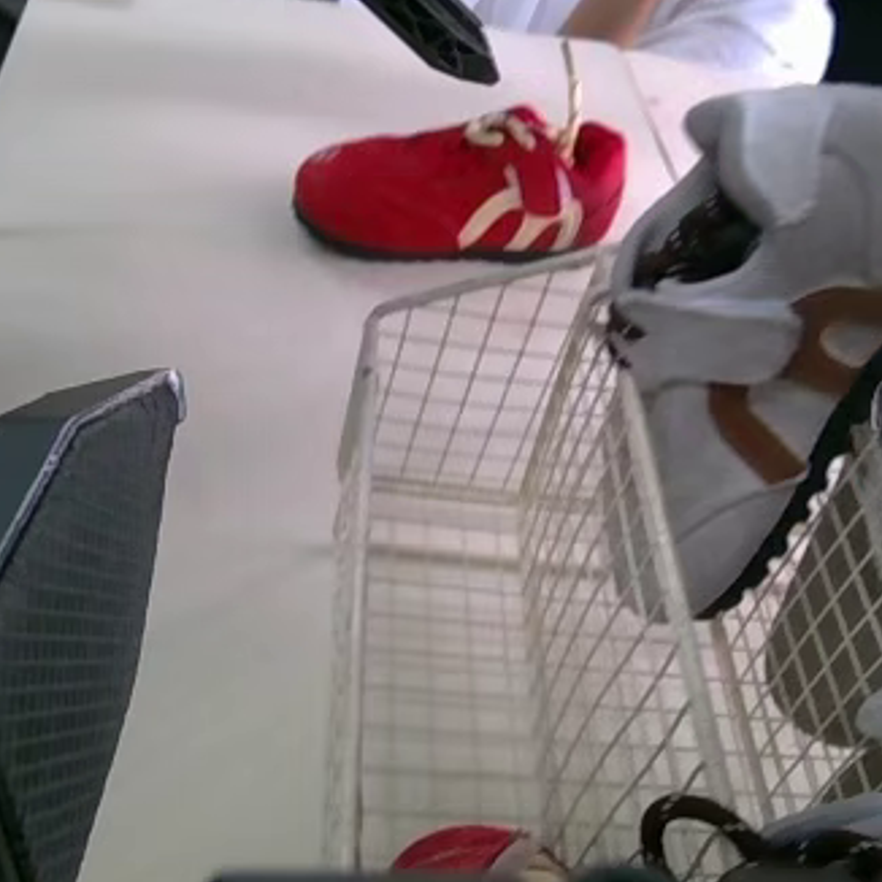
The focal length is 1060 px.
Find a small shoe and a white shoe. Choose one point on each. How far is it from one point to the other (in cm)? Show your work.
Small shoe: pixel (488, 188), depth ≈ 51.2 cm
White shoe: pixel (804, 261), depth ≈ 24.2 cm
Gap across the image ≈ 9.3 cm
Depth gap = 51.2 − 24.2 = 27.0 cm
Total distance = √(gap across the image² + depth gap²) = √(9.3² + 27.0²) = 28.6 cm
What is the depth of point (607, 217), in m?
0.546
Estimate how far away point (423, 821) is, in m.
0.327
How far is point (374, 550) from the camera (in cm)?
40.1
